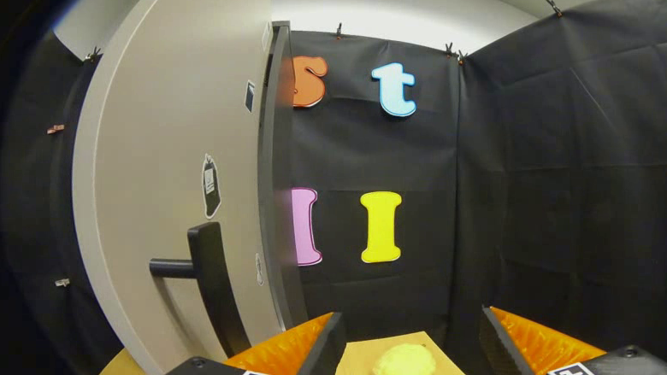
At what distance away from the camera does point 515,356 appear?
6.9cm

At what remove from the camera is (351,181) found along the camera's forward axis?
0.972 metres

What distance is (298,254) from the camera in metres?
0.942

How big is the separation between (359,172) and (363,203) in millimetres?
126

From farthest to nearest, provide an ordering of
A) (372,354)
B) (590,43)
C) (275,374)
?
1. (372,354)
2. (590,43)
3. (275,374)

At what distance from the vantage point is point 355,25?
1.038 metres

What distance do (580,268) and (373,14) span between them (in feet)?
4.767

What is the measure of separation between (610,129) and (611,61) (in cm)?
20.7

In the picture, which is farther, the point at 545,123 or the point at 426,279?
the point at 426,279

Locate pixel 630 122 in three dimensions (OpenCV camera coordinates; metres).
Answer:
(0.629, -0.176, 0.313)

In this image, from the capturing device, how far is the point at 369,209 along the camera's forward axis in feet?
3.212

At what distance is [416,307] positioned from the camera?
99.3cm

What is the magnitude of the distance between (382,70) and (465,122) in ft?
1.369

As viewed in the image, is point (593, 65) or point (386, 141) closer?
point (593, 65)

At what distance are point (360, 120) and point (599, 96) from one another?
0.786m

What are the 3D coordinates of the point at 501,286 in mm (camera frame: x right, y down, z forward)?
(539, 386, 732)

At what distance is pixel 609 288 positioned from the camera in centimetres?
34.5

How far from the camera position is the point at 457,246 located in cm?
99.9

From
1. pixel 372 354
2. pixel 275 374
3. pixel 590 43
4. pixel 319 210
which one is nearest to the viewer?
pixel 275 374

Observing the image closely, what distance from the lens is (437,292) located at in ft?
3.282

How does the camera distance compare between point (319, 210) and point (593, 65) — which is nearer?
point (593, 65)

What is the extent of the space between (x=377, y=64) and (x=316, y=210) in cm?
68.9

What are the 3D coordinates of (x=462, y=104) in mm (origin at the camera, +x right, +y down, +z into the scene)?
(522, -404, 1009)
